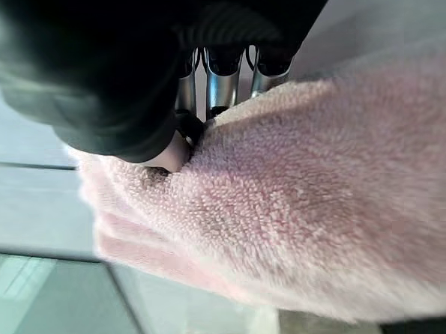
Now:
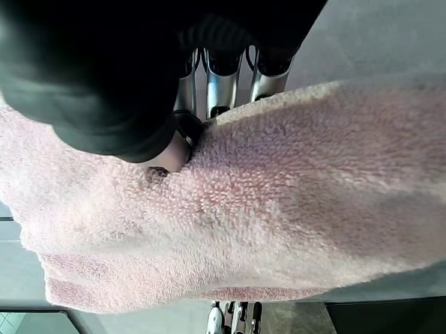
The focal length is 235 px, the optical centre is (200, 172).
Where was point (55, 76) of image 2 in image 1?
on the gripper
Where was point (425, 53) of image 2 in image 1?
out of view
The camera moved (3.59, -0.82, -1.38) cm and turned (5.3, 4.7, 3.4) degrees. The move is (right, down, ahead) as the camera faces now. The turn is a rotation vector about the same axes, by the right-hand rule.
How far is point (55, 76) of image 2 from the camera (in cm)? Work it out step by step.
Same point in image 1: it moves with the camera, so can't triangulate
Depth ≈ 5.1 cm
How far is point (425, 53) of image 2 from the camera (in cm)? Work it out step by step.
Same point in image 1: out of view, so can't triangulate
Depth ≈ 22.3 cm
